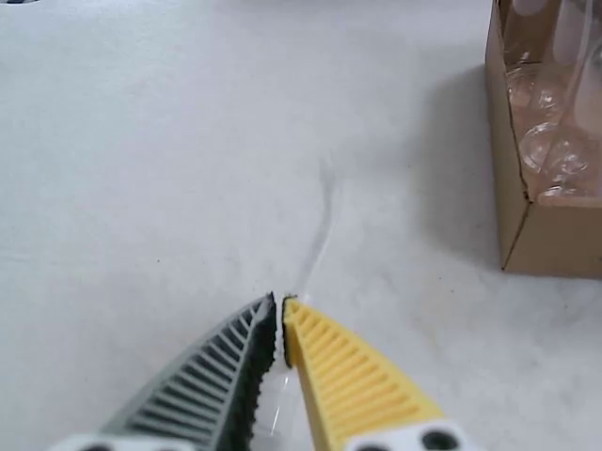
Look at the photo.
How far off is the spot at (105, 311) from whoever took this picture (cm)?
22.8

How far off is the spot at (534, 272) from whoever took this picture (cm)?
19.2

How far off is the spot at (388, 215) from whoever took this picture (cm)?
22.8

How far off is the spot at (465, 335) from whoever took this picture (cm)?
18.4

How far off is the spot at (313, 91) from whoever took this picture (cm)?
30.0

